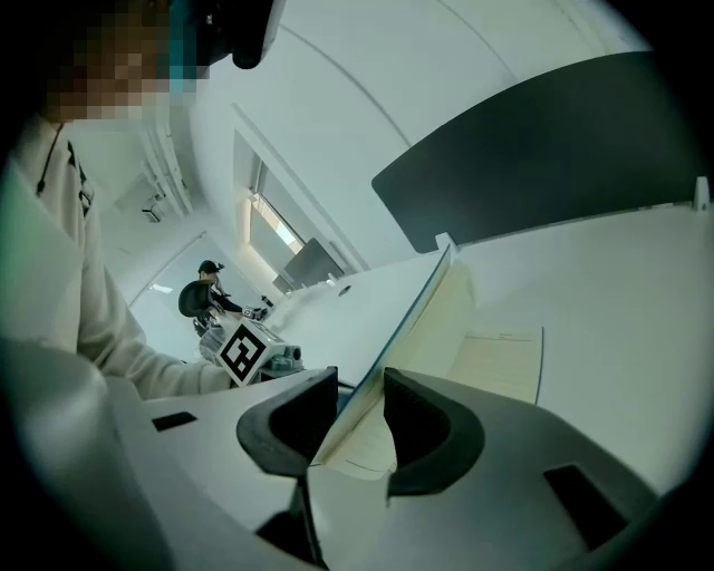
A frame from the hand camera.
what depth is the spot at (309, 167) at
583 mm from the camera.
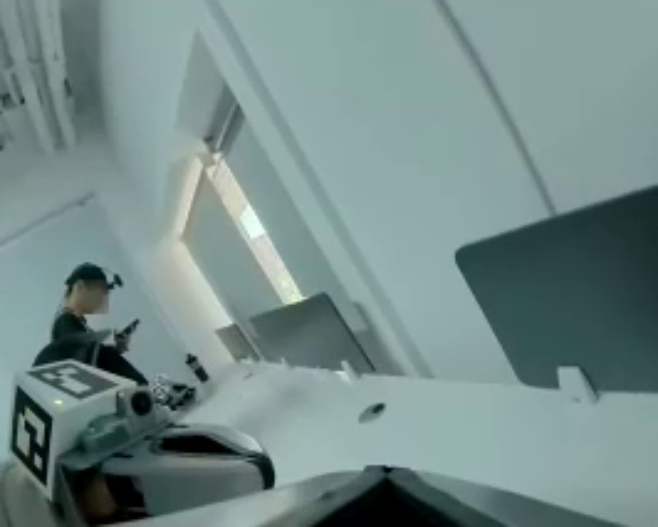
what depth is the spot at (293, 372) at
1372 mm from the camera.
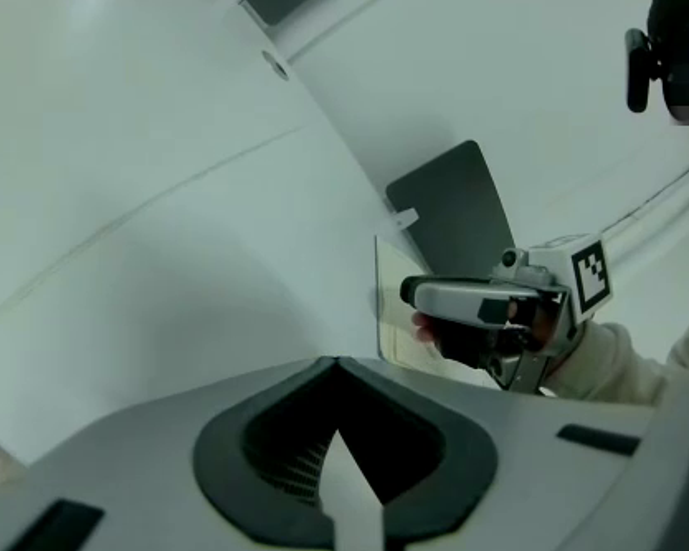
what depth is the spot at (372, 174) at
646 mm from the camera.
